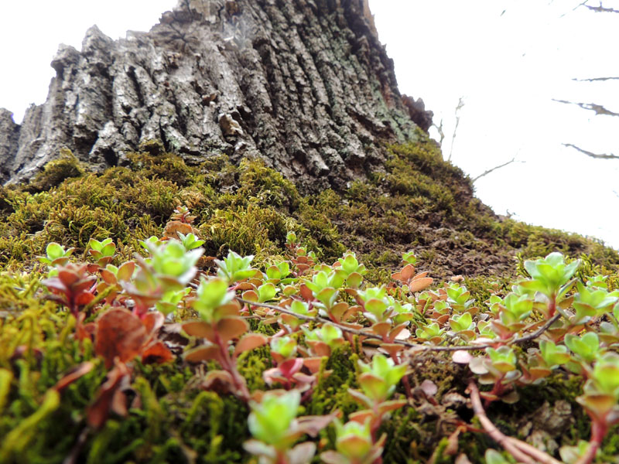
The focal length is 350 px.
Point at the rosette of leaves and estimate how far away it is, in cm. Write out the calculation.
Position in the image: (220, 334)
Endpoints: (210, 278), (239, 396)
Apparent size = √((239 - 210)² + (396 - 278)²) = 122 px
Real size ≈ 3.2 cm
Depth = focal length · real size / apparent size = 350 · 3.2 / 122 = 9.2 cm
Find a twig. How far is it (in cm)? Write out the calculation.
Position in the image: (403, 343)
Endpoints: (236, 297), (540, 334)
Apparent size = √((540 - 236)² + (334 - 297)²) = 306 px
Real size ≈ 10.5 cm
Depth = focal length · real size / apparent size = 350 · 10.5 / 306 = 12.0 cm
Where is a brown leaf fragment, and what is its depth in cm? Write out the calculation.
Position in the image: (119, 336)
Endpoints: (107, 367), (128, 311)
Apparent size = √((128 - 107)² + (367 - 311)²) = 60 px
Real size ≈ 1.5 cm
Depth = focal length · real size / apparent size = 350 · 1.5 / 60 = 8.8 cm
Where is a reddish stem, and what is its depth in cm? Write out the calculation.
Position in the image: (231, 368)
Endpoints: (215, 331), (247, 400)
Apparent size = √((247 - 215)² + (400 - 331)²) = 76 px
Real size ≈ 2.1 cm
Depth = focal length · real size / apparent size = 350 · 2.1 / 76 = 9.7 cm
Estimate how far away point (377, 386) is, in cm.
9.1
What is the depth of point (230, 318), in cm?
9.1
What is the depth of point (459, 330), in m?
0.145
